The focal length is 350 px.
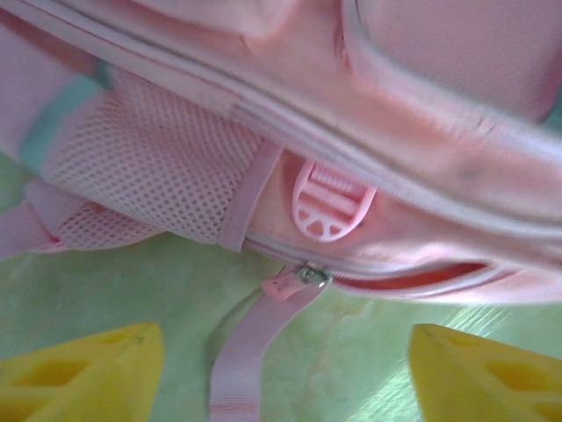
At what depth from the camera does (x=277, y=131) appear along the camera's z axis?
0.13 meters

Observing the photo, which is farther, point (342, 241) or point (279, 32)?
point (342, 241)

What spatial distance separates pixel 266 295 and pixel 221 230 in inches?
2.18

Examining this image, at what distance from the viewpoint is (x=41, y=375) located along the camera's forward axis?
6.9 centimetres

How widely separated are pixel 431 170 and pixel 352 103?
41mm

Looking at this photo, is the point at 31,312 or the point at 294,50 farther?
the point at 31,312

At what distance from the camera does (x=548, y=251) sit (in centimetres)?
14.6

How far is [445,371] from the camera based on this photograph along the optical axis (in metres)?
0.07

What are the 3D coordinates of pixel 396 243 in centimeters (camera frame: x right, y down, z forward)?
(4.8, 1.4, 14.5)

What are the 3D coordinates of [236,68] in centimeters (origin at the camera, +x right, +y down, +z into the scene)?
(-1.6, -5.1, 12.3)

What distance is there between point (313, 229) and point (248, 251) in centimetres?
5.5

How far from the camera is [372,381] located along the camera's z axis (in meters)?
0.19

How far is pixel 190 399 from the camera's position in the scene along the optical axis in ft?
0.58

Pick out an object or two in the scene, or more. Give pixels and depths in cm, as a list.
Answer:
- loose strap (241, 352): 17.9 cm

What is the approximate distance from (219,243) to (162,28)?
0.273ft

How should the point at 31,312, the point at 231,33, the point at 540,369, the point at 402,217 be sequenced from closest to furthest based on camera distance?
the point at 540,369 < the point at 231,33 < the point at 402,217 < the point at 31,312

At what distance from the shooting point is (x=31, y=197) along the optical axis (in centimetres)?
16.7

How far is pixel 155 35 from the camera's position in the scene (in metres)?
0.12
